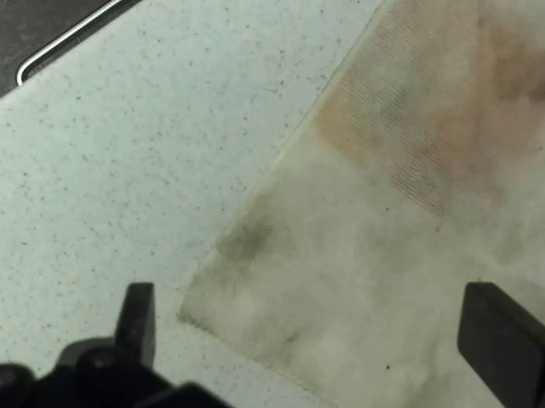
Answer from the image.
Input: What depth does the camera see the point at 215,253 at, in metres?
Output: 0.315 metres
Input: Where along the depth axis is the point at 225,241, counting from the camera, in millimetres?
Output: 314 millimetres
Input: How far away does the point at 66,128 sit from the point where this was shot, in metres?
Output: 0.277 metres
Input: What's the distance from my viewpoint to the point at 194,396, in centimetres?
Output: 9.4 centimetres
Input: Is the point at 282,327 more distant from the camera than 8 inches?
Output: Yep
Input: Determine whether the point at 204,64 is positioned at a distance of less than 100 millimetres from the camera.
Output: Nope
